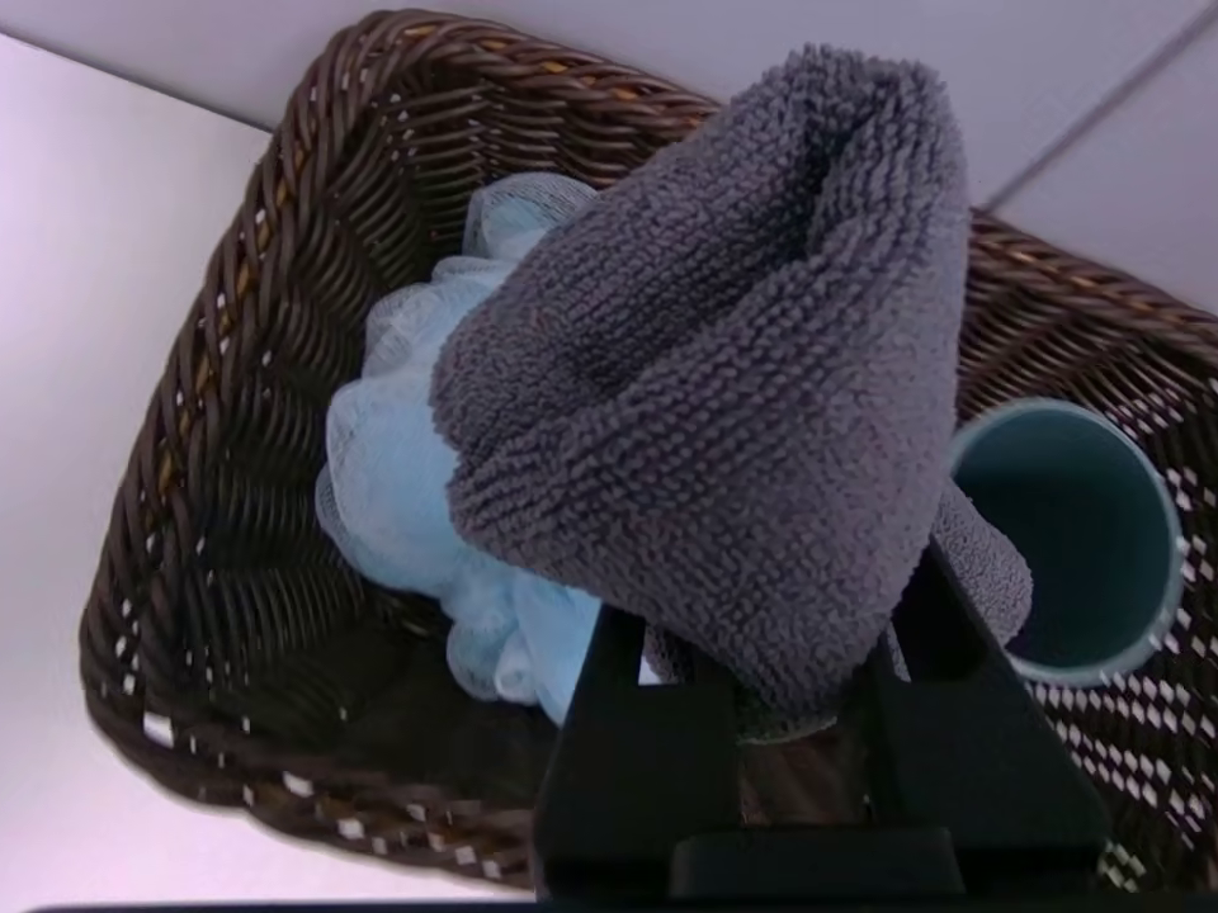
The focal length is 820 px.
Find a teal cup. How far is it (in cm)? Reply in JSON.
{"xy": [1054, 473], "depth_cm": 24.2}
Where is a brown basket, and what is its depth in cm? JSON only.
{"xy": [275, 695], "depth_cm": 19.4}
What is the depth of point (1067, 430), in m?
0.222
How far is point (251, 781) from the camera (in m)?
0.175
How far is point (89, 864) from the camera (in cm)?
24.4
